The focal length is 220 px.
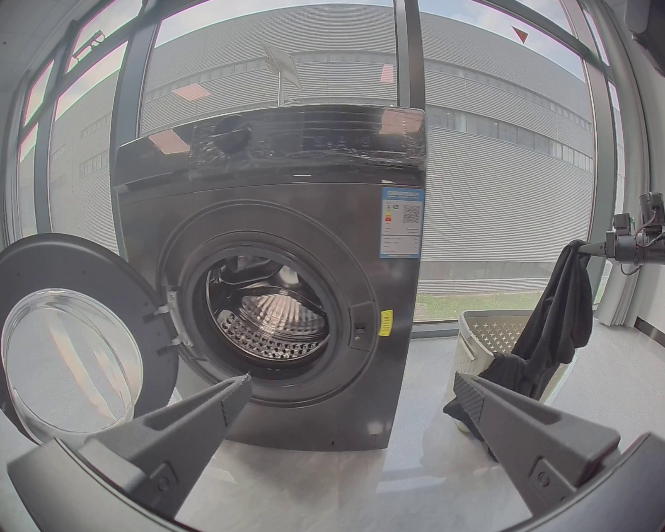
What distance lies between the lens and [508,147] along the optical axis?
0.812 metres

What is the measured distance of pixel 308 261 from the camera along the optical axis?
356 millimetres

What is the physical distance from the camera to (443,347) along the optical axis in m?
0.981

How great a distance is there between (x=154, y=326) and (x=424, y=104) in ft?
3.560

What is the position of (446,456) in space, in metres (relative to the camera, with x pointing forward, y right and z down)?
(0.462, 0.336, 0.583)

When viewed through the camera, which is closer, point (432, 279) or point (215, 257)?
point (215, 257)

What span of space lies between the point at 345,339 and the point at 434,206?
2.710ft

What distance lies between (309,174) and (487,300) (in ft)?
4.134

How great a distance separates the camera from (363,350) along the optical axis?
1.308 ft

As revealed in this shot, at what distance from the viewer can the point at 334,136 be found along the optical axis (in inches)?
11.18

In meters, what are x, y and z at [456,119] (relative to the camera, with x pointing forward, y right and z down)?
(0.793, 0.568, -0.692)

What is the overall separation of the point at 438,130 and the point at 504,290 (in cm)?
97.0

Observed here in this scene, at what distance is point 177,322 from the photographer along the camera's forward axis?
408 mm

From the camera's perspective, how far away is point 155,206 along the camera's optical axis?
32.7 cm

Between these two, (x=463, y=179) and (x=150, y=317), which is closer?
(x=150, y=317)

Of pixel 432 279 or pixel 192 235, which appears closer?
pixel 192 235

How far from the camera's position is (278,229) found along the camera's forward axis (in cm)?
33.9
